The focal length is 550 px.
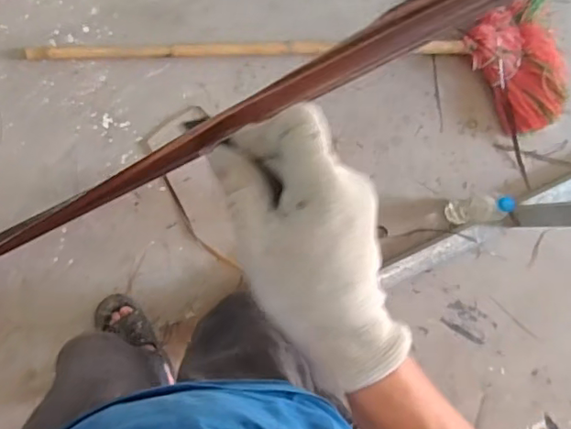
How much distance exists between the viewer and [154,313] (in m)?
1.218

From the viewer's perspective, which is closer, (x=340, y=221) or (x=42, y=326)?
(x=340, y=221)

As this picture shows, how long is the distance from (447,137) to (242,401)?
1052 millimetres

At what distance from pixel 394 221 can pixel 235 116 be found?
1.063 m

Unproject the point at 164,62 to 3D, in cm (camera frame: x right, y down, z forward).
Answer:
(-27.8, -34.8, 124.8)

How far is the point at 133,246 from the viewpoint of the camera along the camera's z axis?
3.913ft

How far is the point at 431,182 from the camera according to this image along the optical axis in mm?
1346

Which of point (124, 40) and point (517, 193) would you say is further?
point (517, 193)

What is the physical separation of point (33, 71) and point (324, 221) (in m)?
1.112

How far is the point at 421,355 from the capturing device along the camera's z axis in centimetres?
131.3

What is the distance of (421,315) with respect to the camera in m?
1.319

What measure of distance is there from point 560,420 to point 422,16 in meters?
1.371

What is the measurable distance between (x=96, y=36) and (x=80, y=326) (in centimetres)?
64.5

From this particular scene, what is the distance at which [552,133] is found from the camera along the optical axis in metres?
1.409

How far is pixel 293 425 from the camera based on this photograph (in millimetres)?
451

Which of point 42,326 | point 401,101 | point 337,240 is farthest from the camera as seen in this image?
point 401,101

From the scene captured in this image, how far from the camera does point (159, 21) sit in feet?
4.115

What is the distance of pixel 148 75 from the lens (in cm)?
124.1

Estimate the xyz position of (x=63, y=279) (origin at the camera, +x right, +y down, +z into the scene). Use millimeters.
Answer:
(-481, 140, 1175)

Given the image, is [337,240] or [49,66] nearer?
[337,240]

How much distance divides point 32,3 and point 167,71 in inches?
12.57

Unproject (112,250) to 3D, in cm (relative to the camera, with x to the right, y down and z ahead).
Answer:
(-37.7, 7.9, 118.4)

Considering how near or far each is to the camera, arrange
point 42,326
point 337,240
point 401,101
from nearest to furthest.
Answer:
point 337,240 < point 42,326 < point 401,101
